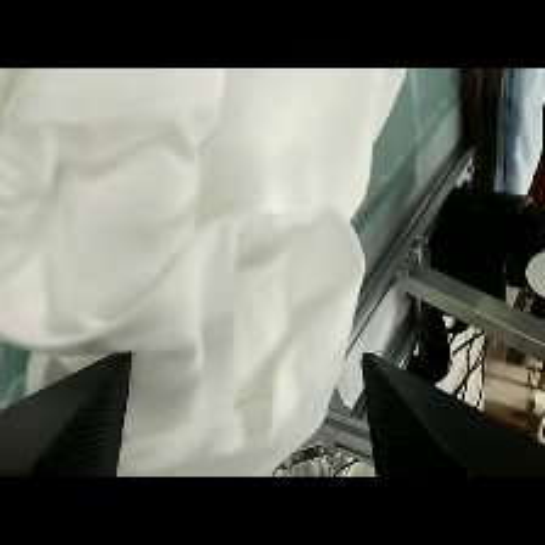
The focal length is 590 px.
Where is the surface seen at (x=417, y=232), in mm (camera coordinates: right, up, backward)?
(155, 47, -556)

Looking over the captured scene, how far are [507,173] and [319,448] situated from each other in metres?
0.501

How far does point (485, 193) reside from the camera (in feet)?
1.940

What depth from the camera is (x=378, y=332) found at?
0.534m

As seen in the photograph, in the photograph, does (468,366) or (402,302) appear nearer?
(402,302)

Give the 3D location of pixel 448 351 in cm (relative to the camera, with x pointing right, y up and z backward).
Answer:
(20.7, -7.4, -61.9)

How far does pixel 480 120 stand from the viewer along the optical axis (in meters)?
0.655

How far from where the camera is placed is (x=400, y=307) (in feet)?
1.867

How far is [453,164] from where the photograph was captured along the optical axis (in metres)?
0.631

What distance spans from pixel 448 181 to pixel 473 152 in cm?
8.6

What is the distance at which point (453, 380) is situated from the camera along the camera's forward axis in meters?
0.836

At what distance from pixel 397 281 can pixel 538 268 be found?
0.398 feet

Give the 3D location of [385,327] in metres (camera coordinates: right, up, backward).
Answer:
(0.123, -0.042, -0.547)

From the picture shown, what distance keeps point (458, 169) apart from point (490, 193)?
0.186 feet

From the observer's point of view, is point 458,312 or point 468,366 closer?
point 458,312

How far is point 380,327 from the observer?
53.6 cm

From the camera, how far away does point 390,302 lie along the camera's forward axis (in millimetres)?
543

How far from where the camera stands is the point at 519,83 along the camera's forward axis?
0.622m

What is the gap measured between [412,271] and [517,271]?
0.340 feet

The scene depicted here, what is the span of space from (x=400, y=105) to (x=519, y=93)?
0.781ft
